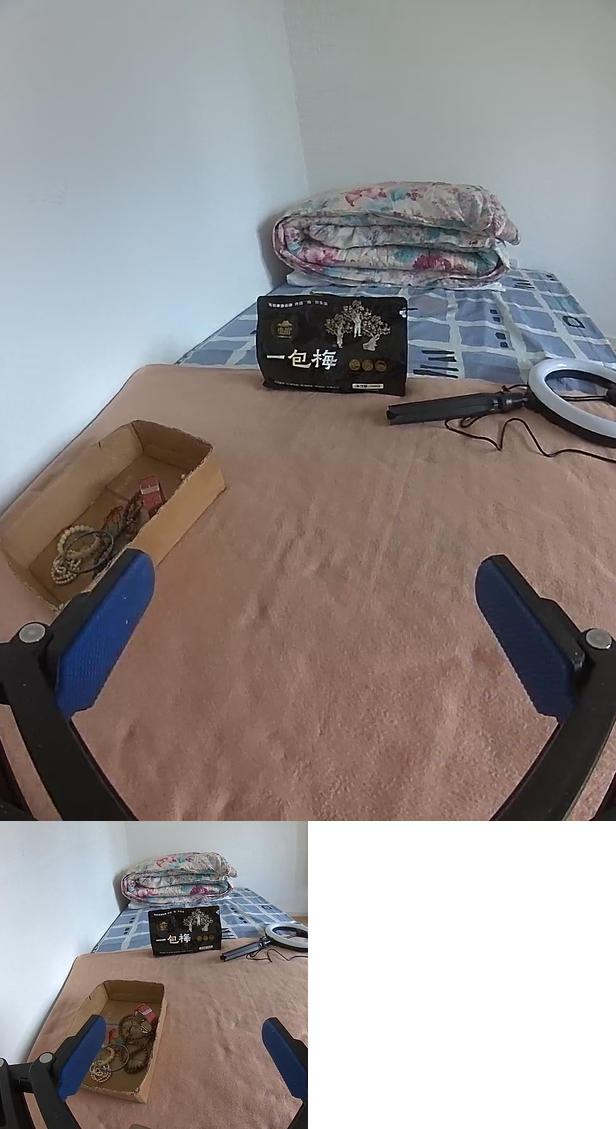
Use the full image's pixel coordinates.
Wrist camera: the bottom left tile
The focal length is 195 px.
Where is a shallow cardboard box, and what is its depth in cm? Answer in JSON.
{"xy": [93, 1003], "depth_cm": 41.5}
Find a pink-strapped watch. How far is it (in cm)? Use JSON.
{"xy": [147, 1013], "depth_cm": 35.2}
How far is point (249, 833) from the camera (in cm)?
136.6
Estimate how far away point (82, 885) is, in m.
0.712
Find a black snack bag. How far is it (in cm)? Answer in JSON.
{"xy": [185, 931], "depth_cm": 62.8}
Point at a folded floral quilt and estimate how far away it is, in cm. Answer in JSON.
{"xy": [178, 881], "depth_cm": 116.4}
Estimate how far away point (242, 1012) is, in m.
0.418
